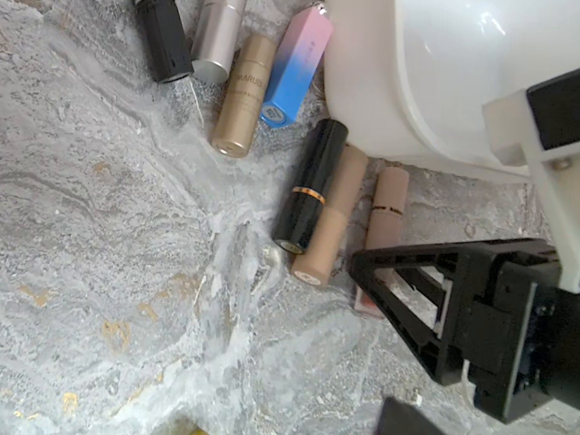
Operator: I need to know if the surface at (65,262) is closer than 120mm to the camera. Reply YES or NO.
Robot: NO
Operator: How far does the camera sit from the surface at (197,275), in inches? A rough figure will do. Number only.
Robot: 9
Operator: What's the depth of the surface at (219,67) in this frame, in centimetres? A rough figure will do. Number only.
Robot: 23
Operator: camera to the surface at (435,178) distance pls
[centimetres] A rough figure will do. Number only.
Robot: 38
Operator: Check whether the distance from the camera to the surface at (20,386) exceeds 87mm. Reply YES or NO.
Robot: YES
